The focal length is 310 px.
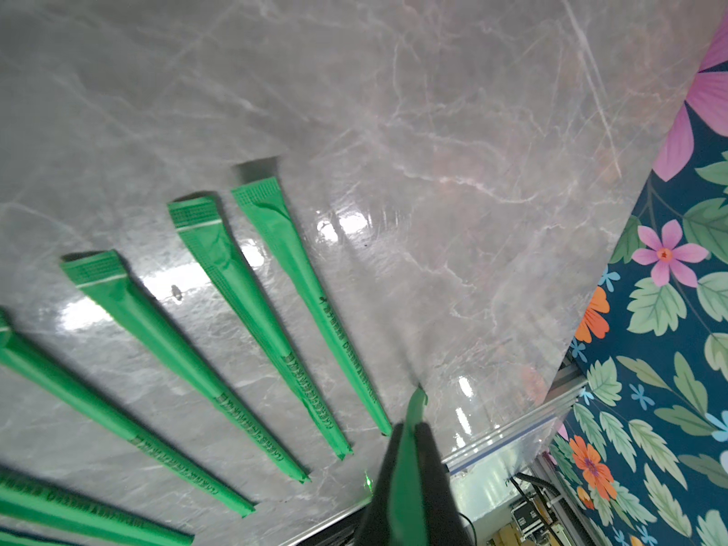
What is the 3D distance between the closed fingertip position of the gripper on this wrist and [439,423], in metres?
0.231

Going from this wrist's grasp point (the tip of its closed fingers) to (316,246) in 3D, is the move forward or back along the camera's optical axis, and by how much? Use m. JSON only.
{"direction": "forward", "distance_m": 0.035}

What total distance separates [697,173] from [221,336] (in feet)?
1.082

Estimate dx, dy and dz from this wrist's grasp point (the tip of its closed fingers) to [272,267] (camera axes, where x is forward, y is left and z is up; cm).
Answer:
(3.6, 5.0, 5.1)

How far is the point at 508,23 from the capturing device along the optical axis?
97 millimetres

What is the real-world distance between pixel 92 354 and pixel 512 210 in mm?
190

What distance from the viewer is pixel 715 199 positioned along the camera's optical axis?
0.191m

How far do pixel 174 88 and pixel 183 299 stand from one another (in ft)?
0.234

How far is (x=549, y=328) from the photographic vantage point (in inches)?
9.86

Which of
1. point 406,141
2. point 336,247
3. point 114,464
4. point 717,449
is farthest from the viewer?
point 717,449

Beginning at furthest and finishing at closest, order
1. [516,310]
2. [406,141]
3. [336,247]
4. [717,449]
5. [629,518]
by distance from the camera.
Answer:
[629,518], [717,449], [516,310], [336,247], [406,141]

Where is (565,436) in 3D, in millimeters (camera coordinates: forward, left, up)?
(478, -338, -255)

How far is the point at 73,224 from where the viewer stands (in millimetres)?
102

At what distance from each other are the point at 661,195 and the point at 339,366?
28.9 cm

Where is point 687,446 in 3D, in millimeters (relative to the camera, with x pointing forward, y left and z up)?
(273, -328, -165)

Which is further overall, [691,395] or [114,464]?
[691,395]

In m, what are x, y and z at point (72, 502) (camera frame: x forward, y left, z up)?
(0.179, 0.145, -0.107)

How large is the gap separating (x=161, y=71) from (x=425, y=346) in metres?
0.178

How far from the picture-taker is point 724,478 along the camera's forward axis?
0.808ft

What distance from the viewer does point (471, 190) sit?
135 mm

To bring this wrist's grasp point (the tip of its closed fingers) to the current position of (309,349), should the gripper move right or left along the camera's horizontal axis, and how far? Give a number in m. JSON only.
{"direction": "left", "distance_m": 0.041}

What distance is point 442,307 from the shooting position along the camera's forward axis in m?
0.183

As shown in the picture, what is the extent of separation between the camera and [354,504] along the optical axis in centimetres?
36.4

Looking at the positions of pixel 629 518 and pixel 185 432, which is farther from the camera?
pixel 629 518

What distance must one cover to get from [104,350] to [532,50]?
194 millimetres

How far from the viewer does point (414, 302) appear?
172 millimetres
